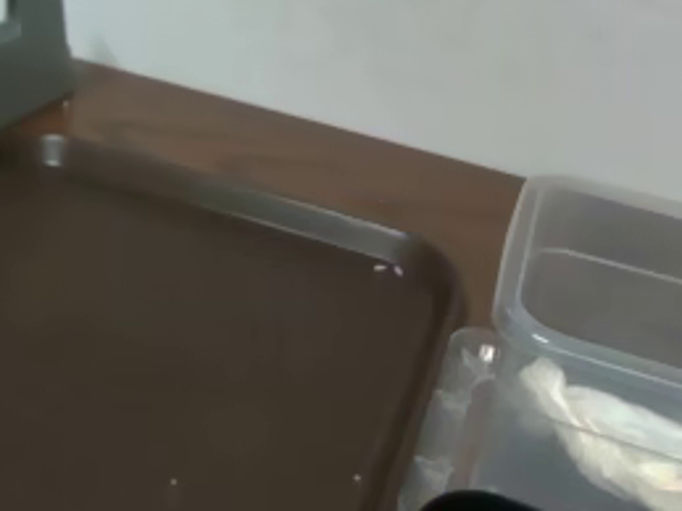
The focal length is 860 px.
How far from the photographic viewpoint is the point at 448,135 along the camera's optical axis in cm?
61.3

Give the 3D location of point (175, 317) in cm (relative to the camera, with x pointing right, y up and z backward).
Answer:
(-8.0, -2.9, -40.8)

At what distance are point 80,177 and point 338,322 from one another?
0.194 meters

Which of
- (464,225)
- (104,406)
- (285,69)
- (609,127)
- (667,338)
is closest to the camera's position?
(104,406)

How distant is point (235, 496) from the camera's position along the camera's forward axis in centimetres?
32.0

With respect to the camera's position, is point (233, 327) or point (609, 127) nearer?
point (233, 327)

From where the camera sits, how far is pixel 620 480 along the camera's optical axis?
1.099 feet

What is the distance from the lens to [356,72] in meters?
0.611

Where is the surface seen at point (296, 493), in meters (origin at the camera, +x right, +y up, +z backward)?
(-0.017, -0.090, -0.326)

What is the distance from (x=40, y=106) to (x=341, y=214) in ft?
0.797

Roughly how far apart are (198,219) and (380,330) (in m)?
0.133

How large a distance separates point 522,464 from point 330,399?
8.5cm

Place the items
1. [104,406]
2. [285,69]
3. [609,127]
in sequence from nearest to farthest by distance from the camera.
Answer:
[104,406] < [609,127] < [285,69]

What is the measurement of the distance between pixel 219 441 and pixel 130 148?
0.272 m

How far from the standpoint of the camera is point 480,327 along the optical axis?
0.423m

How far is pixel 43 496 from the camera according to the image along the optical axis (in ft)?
0.999

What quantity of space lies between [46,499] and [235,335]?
0.125 m

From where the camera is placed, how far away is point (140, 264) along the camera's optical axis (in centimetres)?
44.1

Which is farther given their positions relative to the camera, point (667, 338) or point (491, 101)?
point (491, 101)

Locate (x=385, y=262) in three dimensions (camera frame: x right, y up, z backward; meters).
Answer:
(0.025, -0.003, -0.483)

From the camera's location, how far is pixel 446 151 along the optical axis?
0.618 meters

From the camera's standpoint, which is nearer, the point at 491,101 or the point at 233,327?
the point at 233,327

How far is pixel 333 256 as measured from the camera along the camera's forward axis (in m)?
0.480
